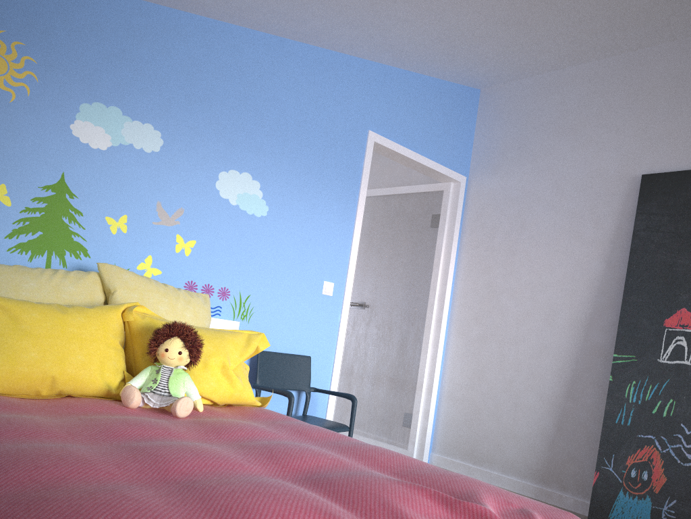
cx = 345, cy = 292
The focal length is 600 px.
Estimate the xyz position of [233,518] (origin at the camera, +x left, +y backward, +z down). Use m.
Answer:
(0.20, -1.07, 0.40)

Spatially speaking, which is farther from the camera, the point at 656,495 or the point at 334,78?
the point at 334,78

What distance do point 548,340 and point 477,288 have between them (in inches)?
26.6

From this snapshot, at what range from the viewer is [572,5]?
2.97m

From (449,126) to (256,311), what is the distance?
208cm

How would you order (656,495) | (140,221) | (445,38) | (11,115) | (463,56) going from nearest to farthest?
(11,115)
(140,221)
(656,495)
(445,38)
(463,56)

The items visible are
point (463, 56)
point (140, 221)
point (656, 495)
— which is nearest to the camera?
point (140, 221)

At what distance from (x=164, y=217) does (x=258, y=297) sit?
680 millimetres

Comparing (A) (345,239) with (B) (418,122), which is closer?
(A) (345,239)

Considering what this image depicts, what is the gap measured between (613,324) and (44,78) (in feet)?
10.6

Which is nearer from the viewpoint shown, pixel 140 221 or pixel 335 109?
pixel 140 221

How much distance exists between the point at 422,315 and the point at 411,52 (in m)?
1.84

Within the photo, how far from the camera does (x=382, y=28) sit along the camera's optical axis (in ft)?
10.6

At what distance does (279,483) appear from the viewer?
1.32 m

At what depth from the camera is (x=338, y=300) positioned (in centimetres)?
369

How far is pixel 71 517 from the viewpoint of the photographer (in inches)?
37.1

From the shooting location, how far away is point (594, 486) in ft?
10.7

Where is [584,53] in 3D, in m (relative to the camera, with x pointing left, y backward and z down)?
(-1.49, -3.73, -1.49)

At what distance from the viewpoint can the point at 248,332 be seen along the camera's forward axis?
2.61m

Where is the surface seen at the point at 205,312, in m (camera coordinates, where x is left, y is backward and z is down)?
(0.65, -2.79, 0.09)

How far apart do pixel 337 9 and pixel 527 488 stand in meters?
2.99

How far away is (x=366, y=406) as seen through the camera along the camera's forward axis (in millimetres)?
4702

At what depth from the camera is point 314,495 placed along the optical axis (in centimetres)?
129
